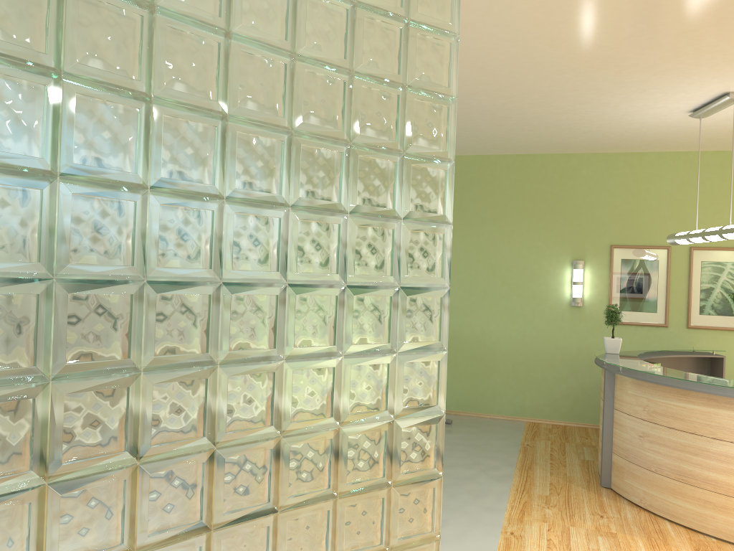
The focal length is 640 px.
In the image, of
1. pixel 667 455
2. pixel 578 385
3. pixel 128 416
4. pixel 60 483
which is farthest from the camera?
pixel 578 385

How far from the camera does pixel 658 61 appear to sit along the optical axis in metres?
4.72

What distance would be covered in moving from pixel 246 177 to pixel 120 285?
0.42m

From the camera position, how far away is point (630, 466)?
5.37 metres

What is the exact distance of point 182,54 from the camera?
1.45 meters

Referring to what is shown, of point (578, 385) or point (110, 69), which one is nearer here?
point (110, 69)

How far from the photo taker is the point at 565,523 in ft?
15.9

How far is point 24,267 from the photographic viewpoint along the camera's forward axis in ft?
3.93

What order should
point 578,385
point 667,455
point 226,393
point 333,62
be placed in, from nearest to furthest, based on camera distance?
point 226,393
point 333,62
point 667,455
point 578,385

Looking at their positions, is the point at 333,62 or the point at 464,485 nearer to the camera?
the point at 333,62

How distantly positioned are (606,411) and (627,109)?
9.31ft

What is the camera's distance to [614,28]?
415 cm

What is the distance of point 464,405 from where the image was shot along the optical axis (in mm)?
8546

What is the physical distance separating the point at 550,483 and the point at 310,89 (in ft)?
16.7

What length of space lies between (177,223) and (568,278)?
24.2 ft

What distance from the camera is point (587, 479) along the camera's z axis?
19.5ft

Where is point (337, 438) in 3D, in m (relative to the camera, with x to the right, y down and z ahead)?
(-0.08, 0.46, 1.79)

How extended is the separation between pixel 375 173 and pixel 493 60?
3409 millimetres

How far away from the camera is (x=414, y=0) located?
1.92 m

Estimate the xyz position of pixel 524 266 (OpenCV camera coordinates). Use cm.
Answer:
(206, -12, 834)

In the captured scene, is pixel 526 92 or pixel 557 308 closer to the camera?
pixel 526 92

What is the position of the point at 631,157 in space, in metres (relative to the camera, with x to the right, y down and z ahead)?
(3.33, -1.48, 7.98)

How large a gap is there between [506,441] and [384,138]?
19.8 feet
